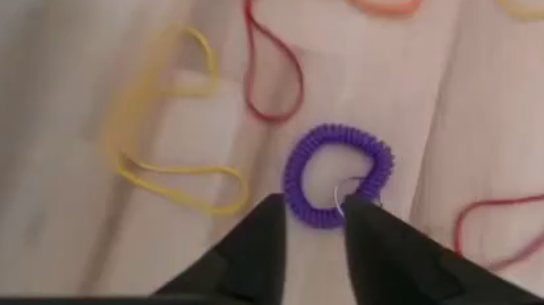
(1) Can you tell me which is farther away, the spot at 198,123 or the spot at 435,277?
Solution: The spot at 198,123
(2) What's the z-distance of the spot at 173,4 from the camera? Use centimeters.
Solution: 24 centimetres
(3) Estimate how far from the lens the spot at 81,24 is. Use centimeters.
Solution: 24 centimetres
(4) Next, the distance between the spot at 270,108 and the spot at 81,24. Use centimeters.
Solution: 12 centimetres
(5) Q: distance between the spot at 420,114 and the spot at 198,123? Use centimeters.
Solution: 11 centimetres
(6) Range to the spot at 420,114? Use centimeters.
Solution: 21 centimetres
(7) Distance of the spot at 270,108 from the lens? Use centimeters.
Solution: 22 centimetres
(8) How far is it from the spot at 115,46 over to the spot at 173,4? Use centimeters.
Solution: 4 centimetres
